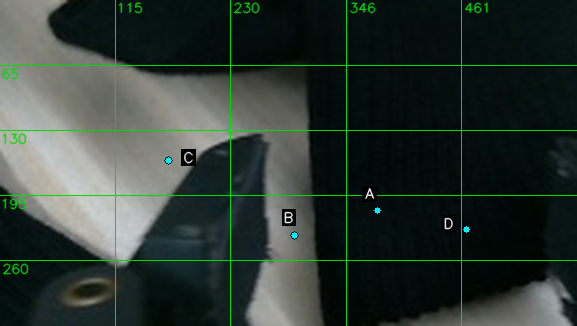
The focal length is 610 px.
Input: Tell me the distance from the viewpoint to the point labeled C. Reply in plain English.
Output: The range from the camera to the point labeled C is 12.7 centimeters.
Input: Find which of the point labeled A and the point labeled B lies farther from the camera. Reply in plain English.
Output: Of the point labeled A and the point labeled B, the one sitting further away is the point labeled B.
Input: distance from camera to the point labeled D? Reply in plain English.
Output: From the viewpoint of this photo, the point labeled D is 9.5 centimeters away.
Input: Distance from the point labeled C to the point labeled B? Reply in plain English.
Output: The segment joining the point labeled B and the point labeled C has a length of 3.0 centimeters.
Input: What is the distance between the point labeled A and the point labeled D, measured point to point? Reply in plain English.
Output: The point labeled A and the point labeled D are 1.5 centimeters apart.
